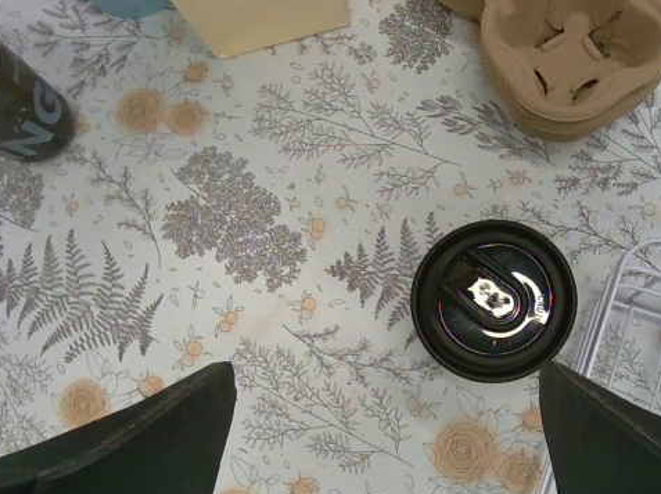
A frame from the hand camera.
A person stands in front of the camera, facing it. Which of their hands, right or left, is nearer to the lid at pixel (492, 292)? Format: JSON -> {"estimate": "left"}
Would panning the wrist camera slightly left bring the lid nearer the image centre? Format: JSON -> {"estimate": "no"}
